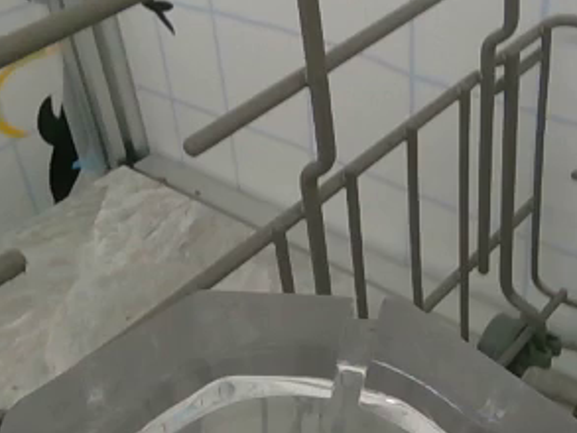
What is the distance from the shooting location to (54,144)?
1.908 ft

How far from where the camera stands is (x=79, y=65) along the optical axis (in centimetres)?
55.4

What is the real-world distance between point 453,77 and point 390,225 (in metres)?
0.115

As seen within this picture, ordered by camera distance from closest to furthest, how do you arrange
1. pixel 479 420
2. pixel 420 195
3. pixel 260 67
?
pixel 479 420 < pixel 420 195 < pixel 260 67

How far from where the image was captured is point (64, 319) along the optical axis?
1.417ft

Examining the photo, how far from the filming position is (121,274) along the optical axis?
45.9 cm

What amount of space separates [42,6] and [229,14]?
0.520 ft

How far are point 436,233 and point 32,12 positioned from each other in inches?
12.51

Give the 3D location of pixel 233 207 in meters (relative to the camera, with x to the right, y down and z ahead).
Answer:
(-0.038, -0.007, 0.524)

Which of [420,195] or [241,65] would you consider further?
[241,65]

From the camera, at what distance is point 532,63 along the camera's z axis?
0.326m

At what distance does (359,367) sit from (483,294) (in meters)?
0.350

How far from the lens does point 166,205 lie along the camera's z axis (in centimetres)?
51.1

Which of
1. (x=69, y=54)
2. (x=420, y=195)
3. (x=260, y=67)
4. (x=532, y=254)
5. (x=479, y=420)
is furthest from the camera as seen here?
(x=69, y=54)

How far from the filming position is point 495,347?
33.1 centimetres

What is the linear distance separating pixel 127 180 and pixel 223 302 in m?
0.464

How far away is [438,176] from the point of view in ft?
1.351

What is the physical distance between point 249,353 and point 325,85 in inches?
4.13

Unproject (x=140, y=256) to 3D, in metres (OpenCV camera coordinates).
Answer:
(-0.090, 0.024, 0.471)

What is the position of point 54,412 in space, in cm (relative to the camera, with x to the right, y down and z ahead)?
(-2.6, 2.1, 8.5)

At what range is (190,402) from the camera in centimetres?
8.6

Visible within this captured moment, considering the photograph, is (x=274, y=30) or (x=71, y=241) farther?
(x=71, y=241)

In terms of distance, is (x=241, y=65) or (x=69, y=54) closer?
(x=241, y=65)
